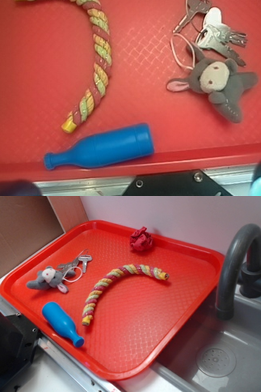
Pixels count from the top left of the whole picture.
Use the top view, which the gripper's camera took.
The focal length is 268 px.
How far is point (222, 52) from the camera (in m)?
0.281
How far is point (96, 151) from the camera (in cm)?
25.2
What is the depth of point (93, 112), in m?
0.276
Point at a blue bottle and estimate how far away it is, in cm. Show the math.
Position in the image: (103, 147)
Edges: (44, 163), (152, 137)
Span in pixels = √((152 − 44)² + (163 − 137)²) = 111 px
True span ≈ 10.9 cm
Distance = focal length × true span ÷ span in pixels = 268 × 10.9 ÷ 111 = 26.3 cm
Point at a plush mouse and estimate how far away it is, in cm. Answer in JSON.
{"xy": [220, 83], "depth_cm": 24.9}
